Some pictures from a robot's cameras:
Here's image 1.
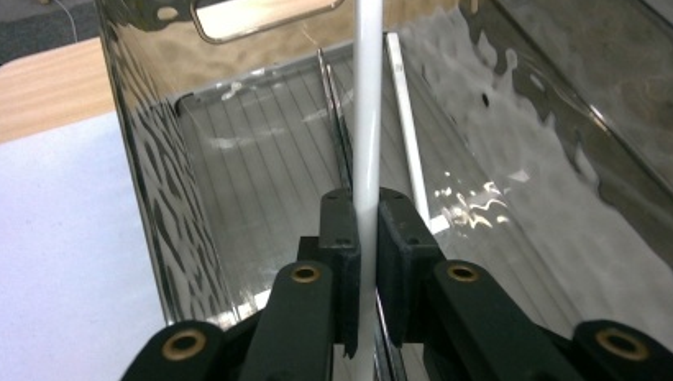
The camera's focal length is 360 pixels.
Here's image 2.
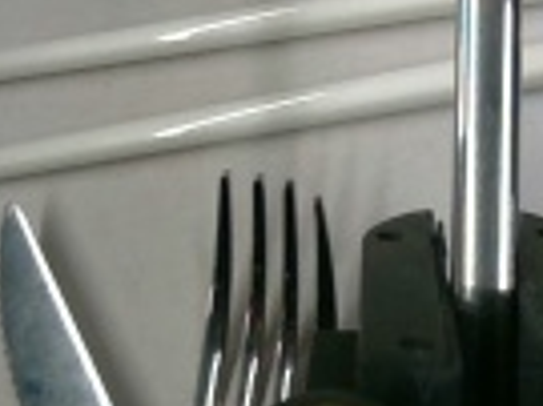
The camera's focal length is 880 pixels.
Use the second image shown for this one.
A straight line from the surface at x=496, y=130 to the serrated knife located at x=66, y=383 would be 9.2 cm long.
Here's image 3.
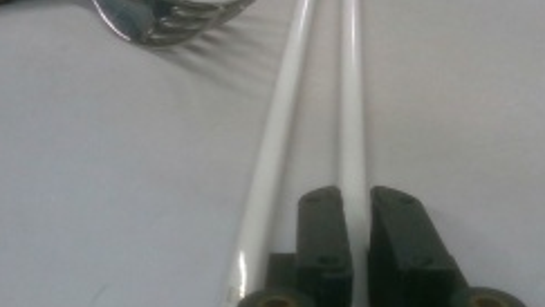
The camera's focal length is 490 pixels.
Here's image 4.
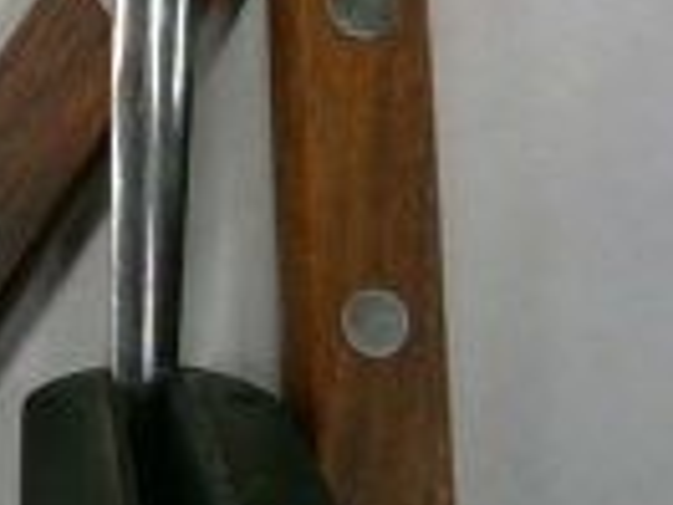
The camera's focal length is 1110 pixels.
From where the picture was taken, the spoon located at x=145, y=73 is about 9.9 cm away.
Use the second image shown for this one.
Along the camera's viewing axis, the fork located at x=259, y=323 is 15.1 cm out.
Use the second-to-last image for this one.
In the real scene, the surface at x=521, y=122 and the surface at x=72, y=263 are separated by 12.1 cm, point to point.
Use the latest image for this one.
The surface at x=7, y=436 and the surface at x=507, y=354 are 5.0 cm apart.
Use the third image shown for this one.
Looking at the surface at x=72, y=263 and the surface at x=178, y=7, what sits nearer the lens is the surface at x=72, y=263.
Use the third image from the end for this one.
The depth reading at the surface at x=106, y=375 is 15.6 cm.
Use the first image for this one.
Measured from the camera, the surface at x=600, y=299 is 15.1 cm away.
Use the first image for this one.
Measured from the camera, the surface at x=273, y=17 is 20.1 cm away.
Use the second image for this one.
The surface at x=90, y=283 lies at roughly 16.1 cm from the camera.
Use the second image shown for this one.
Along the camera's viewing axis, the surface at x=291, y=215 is 15.4 cm out.
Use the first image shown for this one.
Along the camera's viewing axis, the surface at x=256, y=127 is 21.0 cm out.
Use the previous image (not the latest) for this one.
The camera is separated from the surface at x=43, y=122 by 14.8 cm.
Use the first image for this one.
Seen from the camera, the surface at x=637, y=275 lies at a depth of 13.1 cm.
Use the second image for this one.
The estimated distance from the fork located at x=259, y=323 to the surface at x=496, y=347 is 6.8 cm.
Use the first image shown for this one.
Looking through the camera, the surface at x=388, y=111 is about 21.4 cm away.
